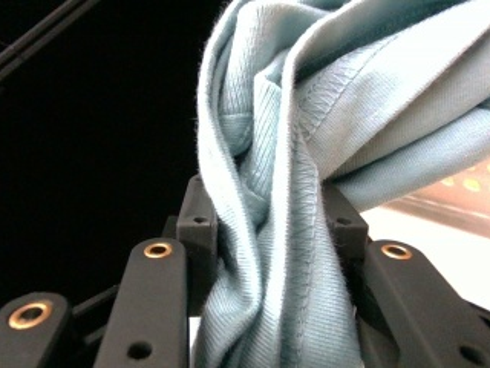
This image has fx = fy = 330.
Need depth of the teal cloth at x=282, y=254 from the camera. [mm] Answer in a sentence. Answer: In this image, the depth of the teal cloth at x=282, y=254 is roughly 72 mm.
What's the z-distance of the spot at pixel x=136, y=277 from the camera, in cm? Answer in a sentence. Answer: Along the camera's viewing axis, the spot at pixel x=136, y=277 is 6.3 cm out.
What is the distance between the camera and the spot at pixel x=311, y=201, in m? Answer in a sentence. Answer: Along the camera's viewing axis, the spot at pixel x=311, y=201 is 0.077 m out.
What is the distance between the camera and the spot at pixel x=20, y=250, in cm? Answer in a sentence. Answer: The spot at pixel x=20, y=250 appears at a camera distance of 78.8 cm.
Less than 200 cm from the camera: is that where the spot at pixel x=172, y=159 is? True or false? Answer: True
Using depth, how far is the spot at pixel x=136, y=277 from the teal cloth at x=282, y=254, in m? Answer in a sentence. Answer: A straight line from the spot at pixel x=136, y=277 to the teal cloth at x=282, y=254 would be 0.030 m long.
